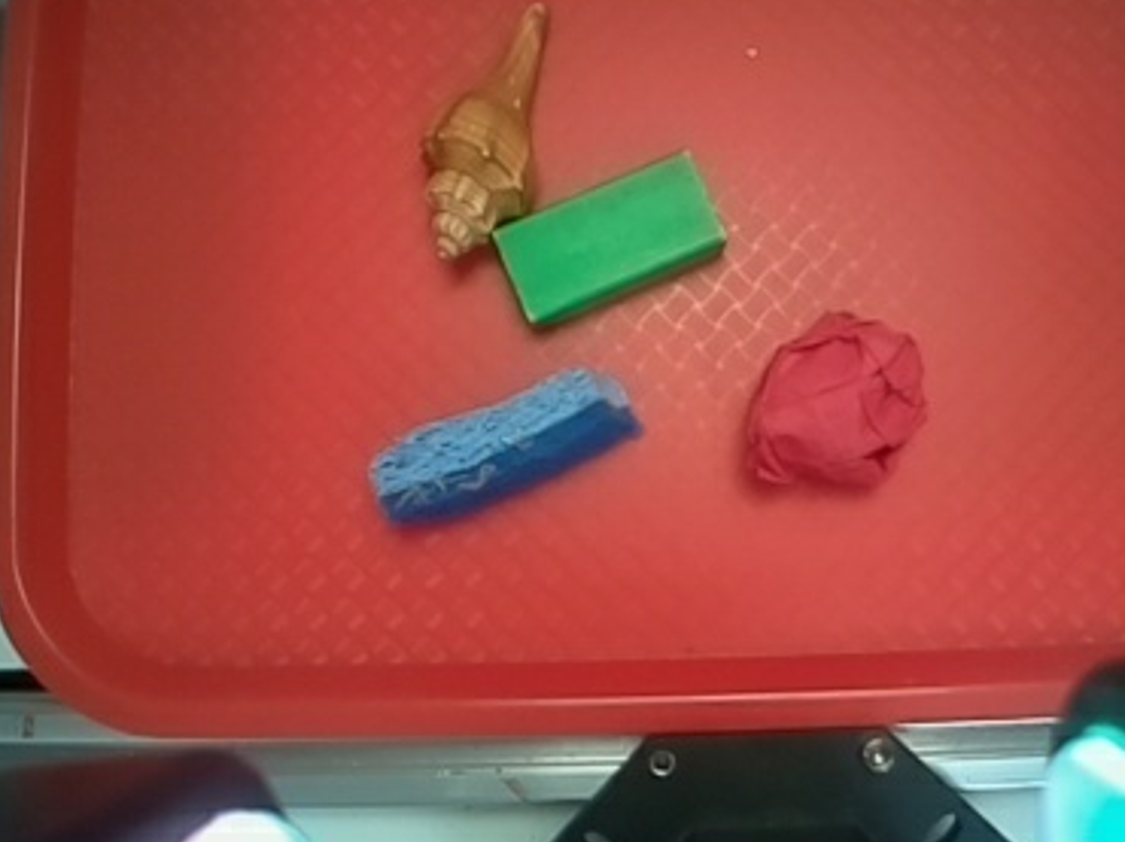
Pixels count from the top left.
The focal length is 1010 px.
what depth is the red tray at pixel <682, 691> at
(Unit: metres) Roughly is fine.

Around 0.28 metres.

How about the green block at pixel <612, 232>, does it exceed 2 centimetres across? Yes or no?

Yes

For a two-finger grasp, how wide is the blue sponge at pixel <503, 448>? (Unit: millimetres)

Close to 25 millimetres.

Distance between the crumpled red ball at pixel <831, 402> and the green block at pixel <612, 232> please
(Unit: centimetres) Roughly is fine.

About 8 centimetres.

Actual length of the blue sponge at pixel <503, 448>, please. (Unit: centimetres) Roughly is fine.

7 centimetres end to end.

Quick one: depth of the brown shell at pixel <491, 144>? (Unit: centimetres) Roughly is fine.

Close to 27 centimetres.

